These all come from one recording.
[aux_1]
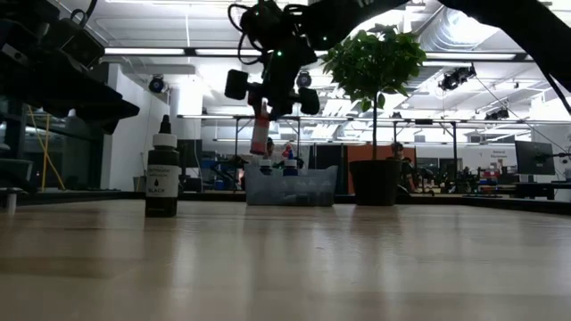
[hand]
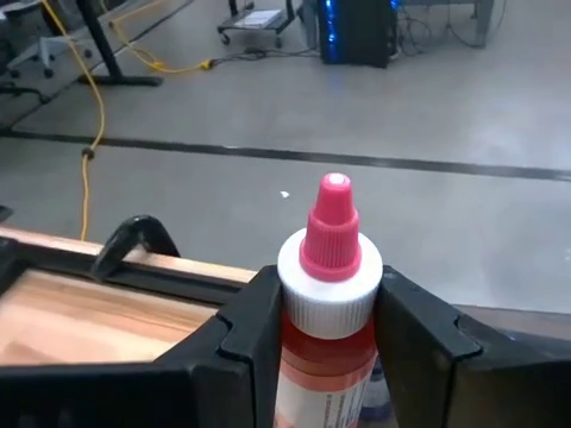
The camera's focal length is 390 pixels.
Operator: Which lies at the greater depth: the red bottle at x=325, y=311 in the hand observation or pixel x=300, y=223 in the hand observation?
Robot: Looks like pixel x=300, y=223 in the hand observation.
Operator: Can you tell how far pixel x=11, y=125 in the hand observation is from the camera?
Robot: Pixel x=11, y=125 in the hand observation sits about 2.5 m away.
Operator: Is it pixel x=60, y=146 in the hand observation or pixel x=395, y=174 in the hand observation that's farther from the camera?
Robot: I'd go with pixel x=60, y=146 in the hand observation.
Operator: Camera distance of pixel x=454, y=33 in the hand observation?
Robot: 2.7 m.
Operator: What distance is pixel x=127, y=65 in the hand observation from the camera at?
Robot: Depth: 3.0 m.
